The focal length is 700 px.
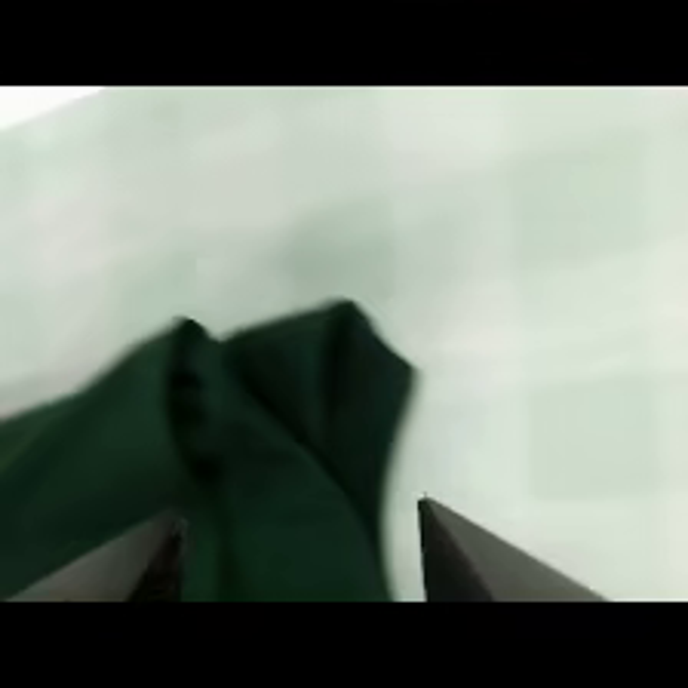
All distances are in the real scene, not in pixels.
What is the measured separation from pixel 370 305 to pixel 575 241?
7.0 cm

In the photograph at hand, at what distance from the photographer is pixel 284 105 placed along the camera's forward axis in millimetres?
263

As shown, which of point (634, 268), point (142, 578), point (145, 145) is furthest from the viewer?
point (145, 145)

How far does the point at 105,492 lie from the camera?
0.892ft

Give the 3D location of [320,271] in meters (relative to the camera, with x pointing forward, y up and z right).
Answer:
(0.255, 0.040, 0.008)

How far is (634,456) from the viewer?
0.703 feet

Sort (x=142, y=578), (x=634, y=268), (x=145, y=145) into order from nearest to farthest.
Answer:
(x=142, y=578), (x=634, y=268), (x=145, y=145)

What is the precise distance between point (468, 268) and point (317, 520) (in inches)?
3.92

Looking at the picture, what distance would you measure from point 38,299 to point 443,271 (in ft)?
0.575

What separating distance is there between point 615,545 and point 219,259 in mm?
170

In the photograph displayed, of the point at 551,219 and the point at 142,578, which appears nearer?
the point at 142,578

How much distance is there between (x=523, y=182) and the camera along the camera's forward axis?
22.7cm

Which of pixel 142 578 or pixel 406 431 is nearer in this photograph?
pixel 142 578

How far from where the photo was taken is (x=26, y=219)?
310 mm

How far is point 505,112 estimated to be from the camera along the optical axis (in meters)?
0.229

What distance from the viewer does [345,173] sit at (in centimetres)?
25.2

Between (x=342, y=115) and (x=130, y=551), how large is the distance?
17.4 cm

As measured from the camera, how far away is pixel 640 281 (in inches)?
8.39

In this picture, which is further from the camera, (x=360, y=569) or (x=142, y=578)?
(x=360, y=569)

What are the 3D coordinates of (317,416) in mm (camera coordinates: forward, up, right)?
(241, -11, 7)

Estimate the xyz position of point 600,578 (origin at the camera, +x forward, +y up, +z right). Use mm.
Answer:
(217, -60, 93)

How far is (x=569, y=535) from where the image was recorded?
0.727 feet

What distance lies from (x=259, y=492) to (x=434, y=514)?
0.287ft
